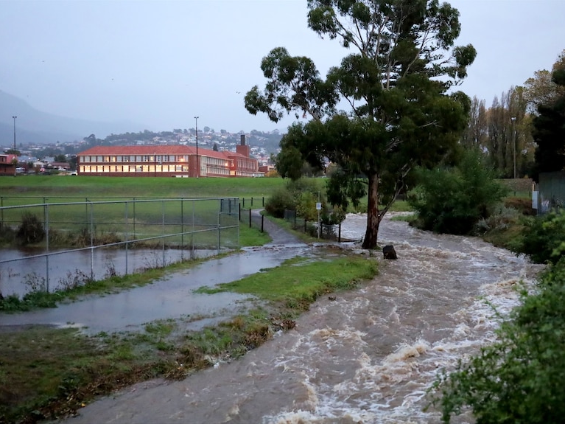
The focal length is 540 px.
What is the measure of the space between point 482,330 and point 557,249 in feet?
26.6

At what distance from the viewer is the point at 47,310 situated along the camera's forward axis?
12.1 metres

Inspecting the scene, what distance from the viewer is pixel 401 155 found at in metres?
24.8

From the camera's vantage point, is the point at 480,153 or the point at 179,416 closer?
the point at 179,416

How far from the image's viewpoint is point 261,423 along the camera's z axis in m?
7.34

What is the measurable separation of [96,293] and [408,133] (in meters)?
14.9

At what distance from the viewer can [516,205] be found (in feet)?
148

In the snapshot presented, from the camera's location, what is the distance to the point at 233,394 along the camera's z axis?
27.3ft

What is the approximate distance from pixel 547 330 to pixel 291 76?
22.9 metres

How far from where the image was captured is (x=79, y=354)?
9.04 metres

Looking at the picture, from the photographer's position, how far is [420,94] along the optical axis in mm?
25075

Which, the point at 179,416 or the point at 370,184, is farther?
the point at 370,184

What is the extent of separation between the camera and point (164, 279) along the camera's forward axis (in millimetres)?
16637

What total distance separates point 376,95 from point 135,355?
1842 cm

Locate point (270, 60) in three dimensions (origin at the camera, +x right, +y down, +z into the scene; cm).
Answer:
(-57, -732, 2620)

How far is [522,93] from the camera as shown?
65.1 m

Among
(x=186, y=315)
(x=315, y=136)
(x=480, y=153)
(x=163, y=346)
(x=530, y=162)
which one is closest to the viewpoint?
(x=163, y=346)

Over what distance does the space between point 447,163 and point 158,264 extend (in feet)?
48.6

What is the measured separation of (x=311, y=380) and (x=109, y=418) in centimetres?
333

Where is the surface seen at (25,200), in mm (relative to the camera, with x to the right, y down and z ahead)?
(-23718, -1019, 50472)

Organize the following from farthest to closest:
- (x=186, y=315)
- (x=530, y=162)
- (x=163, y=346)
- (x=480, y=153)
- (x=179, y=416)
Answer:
(x=530, y=162), (x=480, y=153), (x=186, y=315), (x=163, y=346), (x=179, y=416)

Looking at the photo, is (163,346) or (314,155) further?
(314,155)

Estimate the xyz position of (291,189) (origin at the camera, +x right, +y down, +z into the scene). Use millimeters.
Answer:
(785, -2016, 47931)
